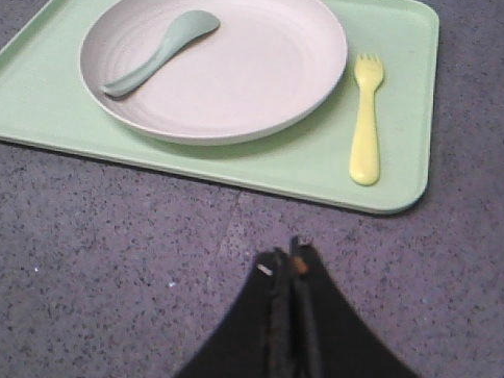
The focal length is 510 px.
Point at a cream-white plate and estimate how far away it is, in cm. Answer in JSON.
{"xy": [256, 75], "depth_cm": 45.4}
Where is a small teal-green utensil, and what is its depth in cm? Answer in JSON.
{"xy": [192, 25], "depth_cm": 47.4}
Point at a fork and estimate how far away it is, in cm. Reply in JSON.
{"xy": [366, 158], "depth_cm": 38.2}
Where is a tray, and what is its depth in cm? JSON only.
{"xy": [27, 98], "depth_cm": 43.3}
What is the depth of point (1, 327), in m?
0.306
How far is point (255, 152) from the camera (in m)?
0.394
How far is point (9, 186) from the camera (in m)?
0.375
